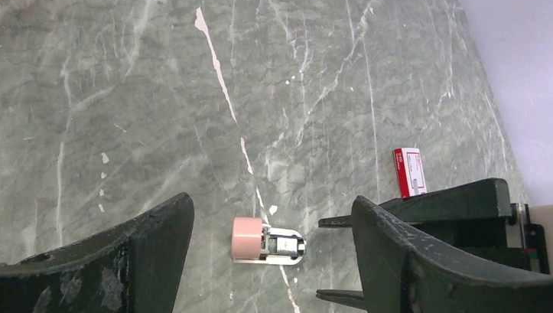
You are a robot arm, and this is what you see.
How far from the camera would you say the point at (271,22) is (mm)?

About 319 millimetres

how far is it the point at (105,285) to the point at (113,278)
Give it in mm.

About 4 millimetres

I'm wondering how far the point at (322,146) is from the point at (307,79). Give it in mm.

About 69 millimetres

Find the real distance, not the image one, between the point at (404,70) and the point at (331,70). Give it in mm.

About 150 millimetres

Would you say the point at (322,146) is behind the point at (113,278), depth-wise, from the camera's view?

Yep

